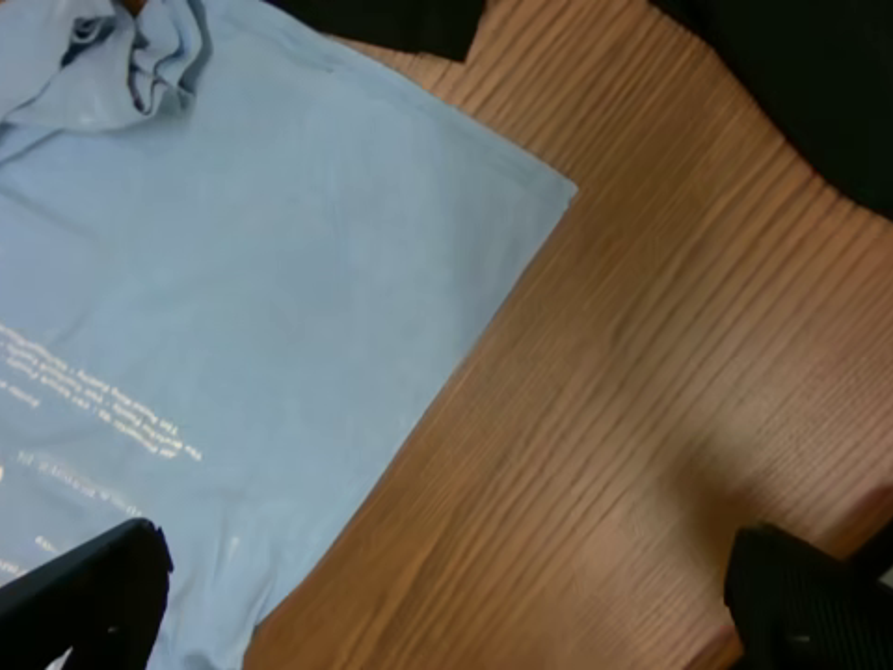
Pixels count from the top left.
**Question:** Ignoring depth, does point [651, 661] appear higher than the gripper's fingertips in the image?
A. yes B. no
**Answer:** B. no

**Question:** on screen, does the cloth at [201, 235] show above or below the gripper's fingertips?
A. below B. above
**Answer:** B. above

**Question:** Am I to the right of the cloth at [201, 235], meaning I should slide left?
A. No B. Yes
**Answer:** B. Yes

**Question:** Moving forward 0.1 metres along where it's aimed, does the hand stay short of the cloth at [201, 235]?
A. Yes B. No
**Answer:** A. Yes

